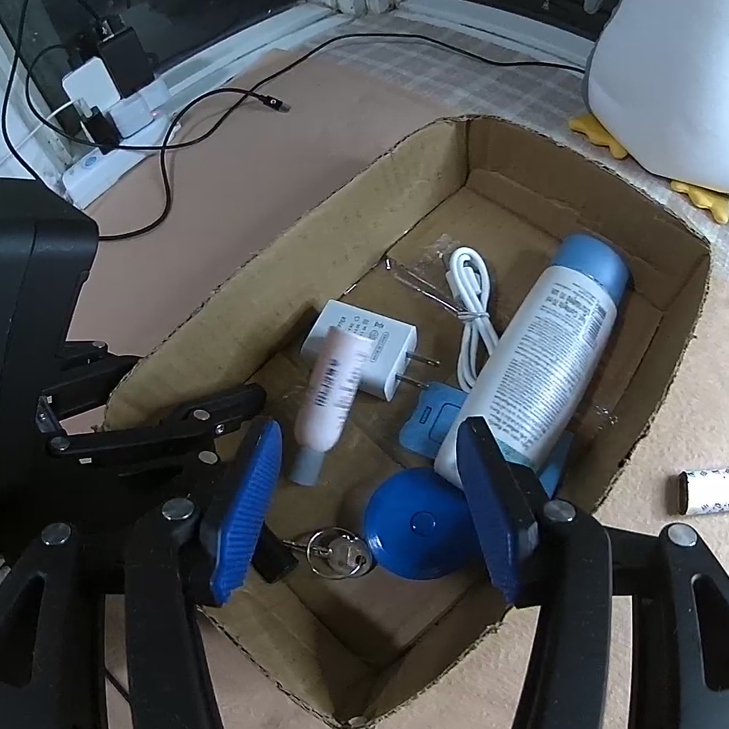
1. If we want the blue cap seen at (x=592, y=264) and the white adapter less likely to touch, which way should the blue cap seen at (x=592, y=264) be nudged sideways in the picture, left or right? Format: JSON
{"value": "right"}
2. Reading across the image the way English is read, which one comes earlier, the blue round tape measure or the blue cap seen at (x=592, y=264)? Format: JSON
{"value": "the blue round tape measure"}
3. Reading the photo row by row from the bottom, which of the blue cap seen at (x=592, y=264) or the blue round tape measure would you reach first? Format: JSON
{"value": "the blue round tape measure"}
